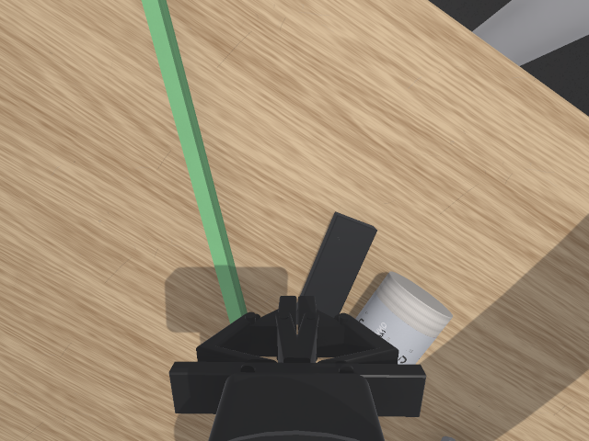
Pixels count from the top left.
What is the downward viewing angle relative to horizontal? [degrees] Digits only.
78
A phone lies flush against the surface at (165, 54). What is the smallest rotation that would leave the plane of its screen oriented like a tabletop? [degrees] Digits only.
0
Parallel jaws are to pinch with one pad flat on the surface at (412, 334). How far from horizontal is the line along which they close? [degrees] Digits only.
87
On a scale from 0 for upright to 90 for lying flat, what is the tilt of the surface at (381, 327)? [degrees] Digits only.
45
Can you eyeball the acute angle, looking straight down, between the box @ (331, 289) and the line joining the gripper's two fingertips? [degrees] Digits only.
70
